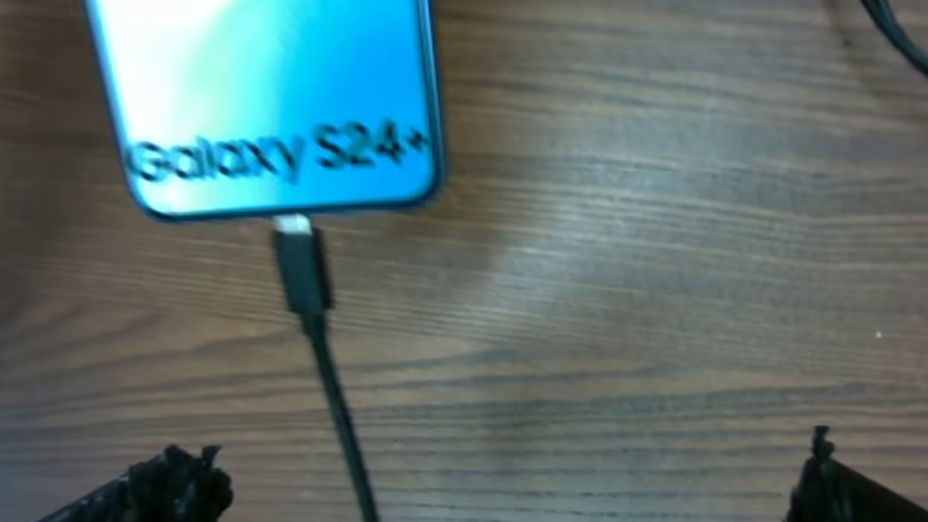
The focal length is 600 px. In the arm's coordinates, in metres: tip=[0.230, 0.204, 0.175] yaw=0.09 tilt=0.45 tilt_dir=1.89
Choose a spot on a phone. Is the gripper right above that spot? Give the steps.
Phone: at (264, 36)
Spot straight below the gripper: (553, 344)
Offset right in the image: about -0.054 m
Offset up in the image: about 0.082 m
Image right, in the arm's axes = (cos(yaw), sin(yaw)) = (cos(0.09), sin(0.09)) = (0.996, 0.090)
Image up, in the arm's axes = (-sin(yaw), cos(yaw)) = (-0.090, 0.996)
Move = offset right * image right + offset up * image up = -0.054 * (0.996, 0.090) + 0.082 * (-0.090, 0.996) = (-0.061, 0.077) m
New position = tip + move = (0.230, 0.204) + (-0.061, 0.077) = (0.169, 0.281) m
Length of the move = sqrt((-0.061)^2 + 0.077^2) = 0.098 m
Lined up (within 0.02 m)? 0.098 >= 0.02, so no
